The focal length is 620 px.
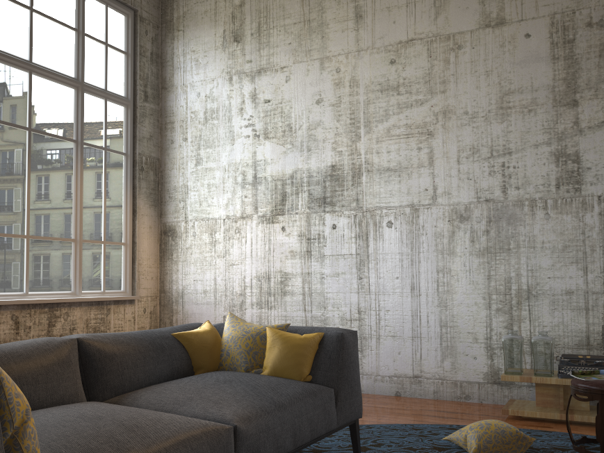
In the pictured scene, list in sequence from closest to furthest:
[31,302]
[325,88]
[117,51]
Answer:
[31,302], [325,88], [117,51]

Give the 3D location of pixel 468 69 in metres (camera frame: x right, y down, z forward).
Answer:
(1.58, -1.49, 5.95)

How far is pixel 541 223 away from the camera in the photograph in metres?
5.56

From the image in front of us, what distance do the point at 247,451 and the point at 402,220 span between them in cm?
377

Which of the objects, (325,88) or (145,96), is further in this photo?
(145,96)

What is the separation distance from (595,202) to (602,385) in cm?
200

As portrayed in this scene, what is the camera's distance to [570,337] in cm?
537

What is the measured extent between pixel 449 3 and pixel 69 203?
429cm

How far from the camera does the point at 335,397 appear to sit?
142 inches

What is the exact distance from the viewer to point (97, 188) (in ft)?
21.9

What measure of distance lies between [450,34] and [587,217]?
2.16 m

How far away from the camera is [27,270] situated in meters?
5.78

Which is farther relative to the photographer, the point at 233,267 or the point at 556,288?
the point at 233,267

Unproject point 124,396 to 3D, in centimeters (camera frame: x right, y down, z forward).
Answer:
(-91, 87, 309)

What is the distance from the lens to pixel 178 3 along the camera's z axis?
24.9 feet

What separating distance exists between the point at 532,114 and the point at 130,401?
14.4ft

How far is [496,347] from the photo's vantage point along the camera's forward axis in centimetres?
564

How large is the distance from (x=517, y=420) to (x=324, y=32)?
4291mm

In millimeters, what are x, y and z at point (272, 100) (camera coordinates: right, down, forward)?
(-333, -1400, 6894)

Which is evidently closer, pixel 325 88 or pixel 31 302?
pixel 31 302

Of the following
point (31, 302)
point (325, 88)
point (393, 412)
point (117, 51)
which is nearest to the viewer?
point (393, 412)

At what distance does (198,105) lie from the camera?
24.1 ft

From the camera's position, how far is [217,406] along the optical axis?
288 centimetres
